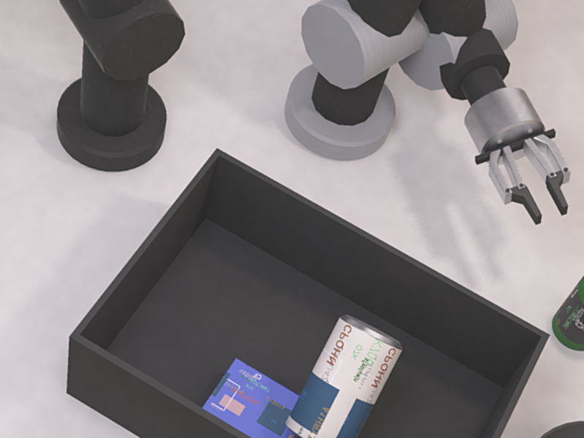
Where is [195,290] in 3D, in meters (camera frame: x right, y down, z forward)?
(-0.102, 0.075, 1.262)

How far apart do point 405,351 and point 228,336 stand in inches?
7.38

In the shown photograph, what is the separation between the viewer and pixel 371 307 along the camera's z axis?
1278mm

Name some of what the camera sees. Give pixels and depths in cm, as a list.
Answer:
- box [252, 402]: 117.2 cm

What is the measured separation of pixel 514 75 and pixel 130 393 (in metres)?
0.687

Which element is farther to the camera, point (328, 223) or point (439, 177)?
point (439, 177)

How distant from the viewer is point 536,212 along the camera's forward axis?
121.1 cm

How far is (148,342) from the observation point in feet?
4.000

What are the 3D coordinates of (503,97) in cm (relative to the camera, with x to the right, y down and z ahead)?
(22.0, -12.6, 125.1)

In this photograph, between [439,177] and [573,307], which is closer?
[573,307]

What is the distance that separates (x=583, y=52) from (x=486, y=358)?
514 mm

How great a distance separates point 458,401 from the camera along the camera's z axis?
1245 millimetres

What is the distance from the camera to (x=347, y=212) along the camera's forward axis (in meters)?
1.355

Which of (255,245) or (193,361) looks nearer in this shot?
(193,361)

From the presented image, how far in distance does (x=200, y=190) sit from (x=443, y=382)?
1.057 feet

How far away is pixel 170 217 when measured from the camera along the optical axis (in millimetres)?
1166

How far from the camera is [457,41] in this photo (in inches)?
50.63

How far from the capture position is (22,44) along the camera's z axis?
4.608ft
